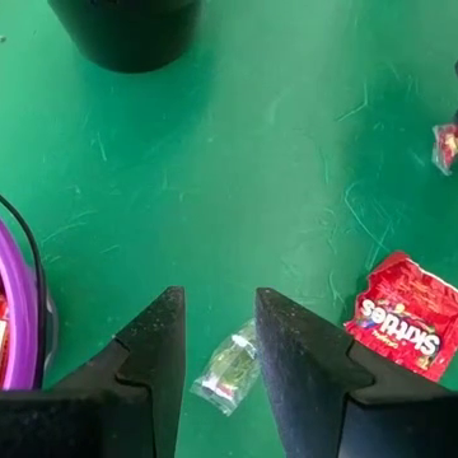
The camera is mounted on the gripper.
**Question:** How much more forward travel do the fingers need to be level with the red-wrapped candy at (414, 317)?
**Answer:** ~152 mm

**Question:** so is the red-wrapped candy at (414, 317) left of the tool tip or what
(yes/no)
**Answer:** no

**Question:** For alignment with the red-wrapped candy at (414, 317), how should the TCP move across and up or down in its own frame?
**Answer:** right by 149 mm, then down by 97 mm

